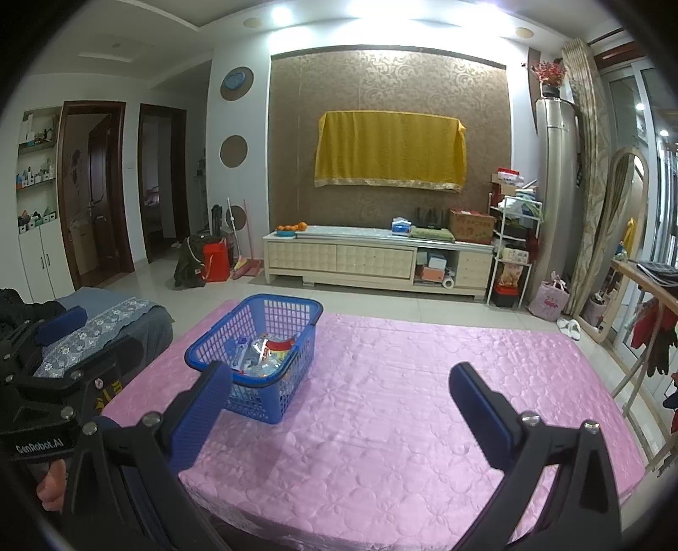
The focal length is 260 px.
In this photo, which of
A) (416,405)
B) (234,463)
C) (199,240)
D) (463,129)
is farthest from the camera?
(199,240)

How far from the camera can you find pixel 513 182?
1.567 m

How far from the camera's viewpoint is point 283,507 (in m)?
0.251

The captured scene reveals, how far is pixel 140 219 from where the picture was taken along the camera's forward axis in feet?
7.619

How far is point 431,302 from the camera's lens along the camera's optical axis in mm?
1774

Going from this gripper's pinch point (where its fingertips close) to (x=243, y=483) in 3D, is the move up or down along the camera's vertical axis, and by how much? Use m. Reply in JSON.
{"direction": "down", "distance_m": 0.245}

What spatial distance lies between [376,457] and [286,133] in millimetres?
2270

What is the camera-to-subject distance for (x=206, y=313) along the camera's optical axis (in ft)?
5.257

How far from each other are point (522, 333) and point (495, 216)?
1376mm

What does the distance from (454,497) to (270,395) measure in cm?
31.7

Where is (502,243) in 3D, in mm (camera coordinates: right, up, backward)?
(1158, 320, -1579)

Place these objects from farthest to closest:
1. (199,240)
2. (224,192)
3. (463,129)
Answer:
1. (224,192)
2. (199,240)
3. (463,129)

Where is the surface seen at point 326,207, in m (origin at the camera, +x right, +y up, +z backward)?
(-0.121, 0.680, -2.100)

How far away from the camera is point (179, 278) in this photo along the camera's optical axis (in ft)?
6.149

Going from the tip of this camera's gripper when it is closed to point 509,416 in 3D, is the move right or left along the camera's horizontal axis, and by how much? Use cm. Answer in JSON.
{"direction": "right", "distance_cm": 5.7}

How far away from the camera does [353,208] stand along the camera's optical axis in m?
2.064

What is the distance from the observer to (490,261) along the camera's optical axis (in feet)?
5.462

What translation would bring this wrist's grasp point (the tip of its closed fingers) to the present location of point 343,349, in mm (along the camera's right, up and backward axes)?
(6, -109, -477)

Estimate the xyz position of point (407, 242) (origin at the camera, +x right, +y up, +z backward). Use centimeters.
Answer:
(45.5, 31.5, -171.8)

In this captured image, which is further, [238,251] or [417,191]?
[238,251]

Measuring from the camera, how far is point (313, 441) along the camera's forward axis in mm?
369

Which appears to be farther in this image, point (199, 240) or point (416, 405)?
point (199, 240)

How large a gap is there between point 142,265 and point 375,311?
2786 mm

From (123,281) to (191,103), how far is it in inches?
102.08

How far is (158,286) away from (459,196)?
2.749 m

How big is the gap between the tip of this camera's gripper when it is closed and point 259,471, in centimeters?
31.6

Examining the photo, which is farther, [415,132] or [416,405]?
[415,132]
